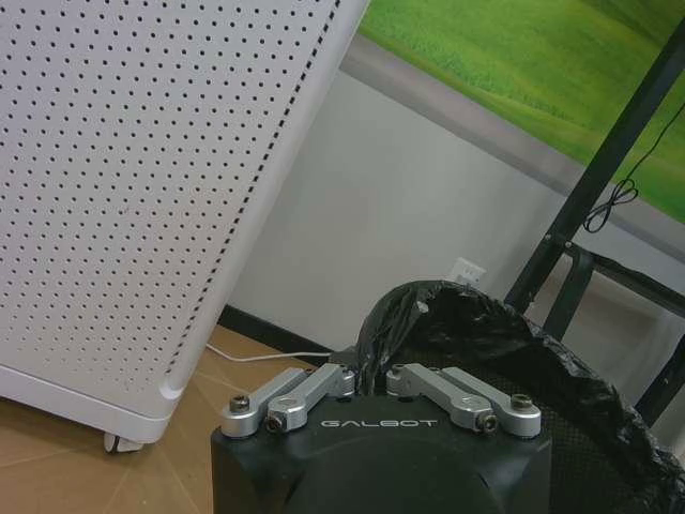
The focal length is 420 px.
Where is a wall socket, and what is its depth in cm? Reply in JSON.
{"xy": [467, 273], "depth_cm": 109.6}
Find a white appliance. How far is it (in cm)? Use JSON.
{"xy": [155, 117], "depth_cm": 46.2}
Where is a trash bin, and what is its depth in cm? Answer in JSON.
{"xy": [610, 465], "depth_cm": 27.1}
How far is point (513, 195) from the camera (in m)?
1.06
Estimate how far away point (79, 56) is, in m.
0.44
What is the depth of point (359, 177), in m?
1.02
